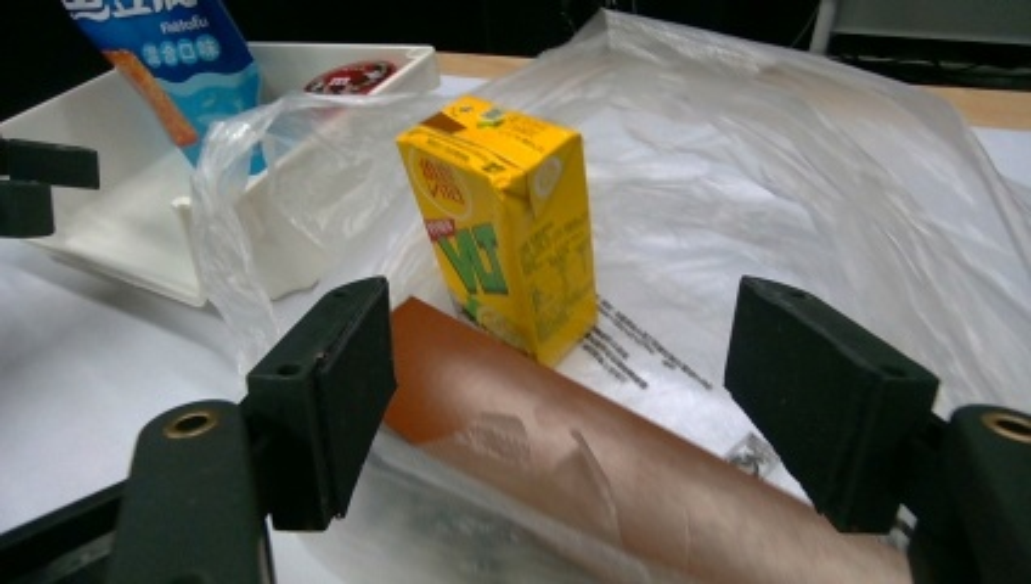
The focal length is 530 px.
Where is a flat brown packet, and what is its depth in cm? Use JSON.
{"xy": [572, 463], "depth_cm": 15.2}
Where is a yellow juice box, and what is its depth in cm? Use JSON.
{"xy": [516, 225], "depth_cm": 18.8}
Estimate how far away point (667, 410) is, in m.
0.221
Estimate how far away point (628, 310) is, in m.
0.264
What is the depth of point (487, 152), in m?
0.185
